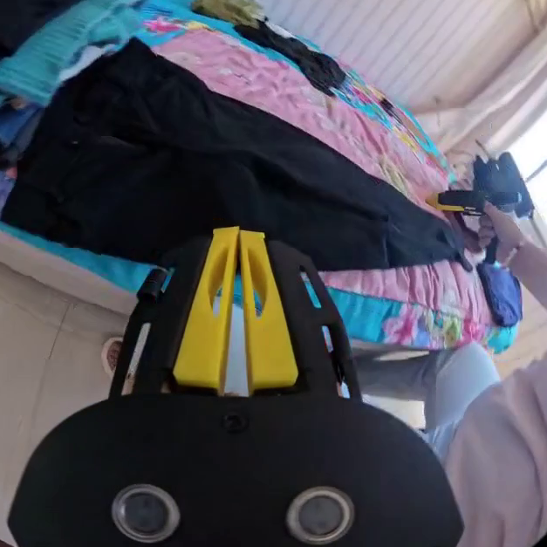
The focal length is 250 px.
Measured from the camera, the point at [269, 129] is 0.427 m away.
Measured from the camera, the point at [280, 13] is 1.098 m away.
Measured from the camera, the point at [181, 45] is 0.488 m away.
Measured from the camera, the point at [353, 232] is 0.467 m away.
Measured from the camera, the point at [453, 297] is 0.630 m away.
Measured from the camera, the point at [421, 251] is 0.607 m away.
